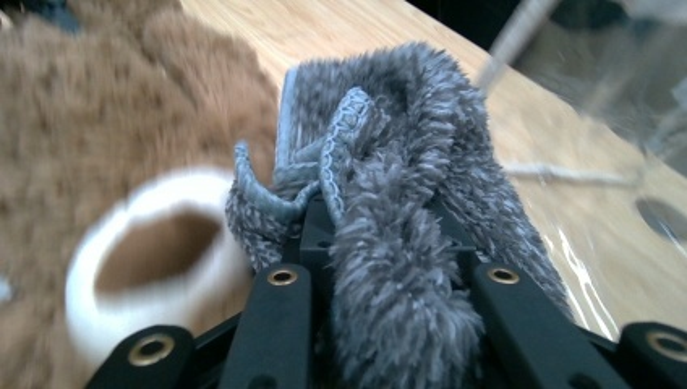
Checking point (250, 29) against point (287, 222), the farther from the camera turns out to be point (250, 29).
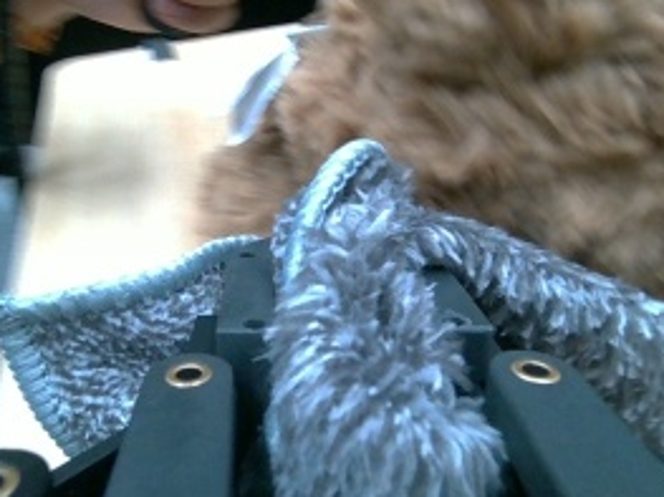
Checking the cloth located at (369, 369) against point (440, 256), the farther from the camera turns out to be point (440, 256).
